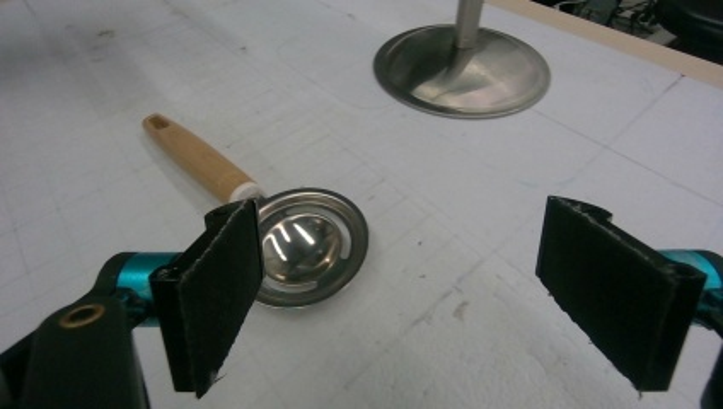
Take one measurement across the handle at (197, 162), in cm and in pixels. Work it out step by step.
Physical size ≈ 2.0 cm
Endpoints: (189, 173), (209, 147)
Size in the image = √((209 - 189)² + (173 - 147)²) = 33 px
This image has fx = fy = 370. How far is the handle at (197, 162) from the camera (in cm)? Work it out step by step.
Depth = focal length × physical size / size in the image = 370 × 2.0 / 33 = 22.4 cm
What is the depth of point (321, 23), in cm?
37.9
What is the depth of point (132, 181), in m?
0.24
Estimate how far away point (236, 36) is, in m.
0.36
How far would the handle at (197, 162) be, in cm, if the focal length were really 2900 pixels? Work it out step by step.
Depth = focal length × physical size / size in the image = 2900 × 2.0 / 33 = 175.8 cm
